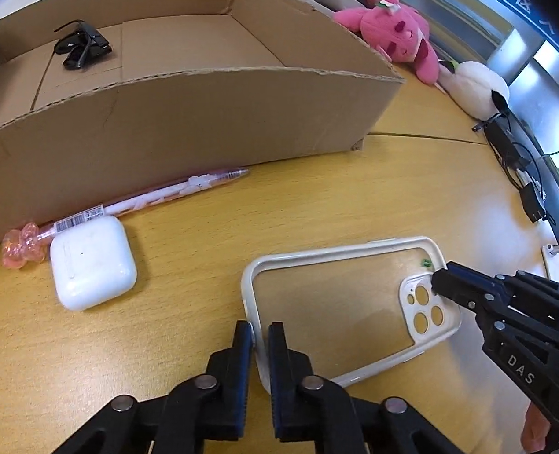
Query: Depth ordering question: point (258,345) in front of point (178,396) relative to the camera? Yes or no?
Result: no
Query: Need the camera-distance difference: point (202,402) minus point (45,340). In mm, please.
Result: around -26 mm
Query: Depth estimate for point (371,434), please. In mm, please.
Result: around 58 mm
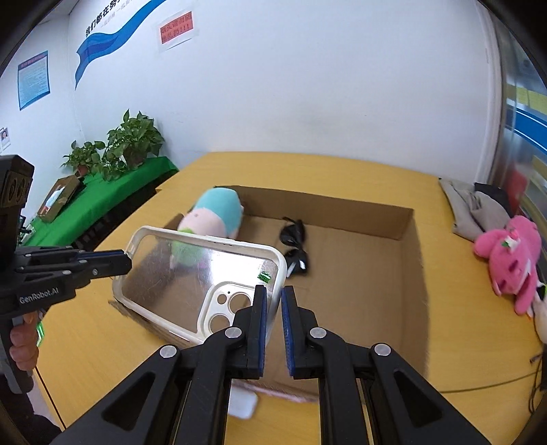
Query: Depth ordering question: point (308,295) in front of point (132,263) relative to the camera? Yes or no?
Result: no
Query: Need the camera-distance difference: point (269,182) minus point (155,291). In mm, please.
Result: around 510 mm
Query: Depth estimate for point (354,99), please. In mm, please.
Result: around 618 mm
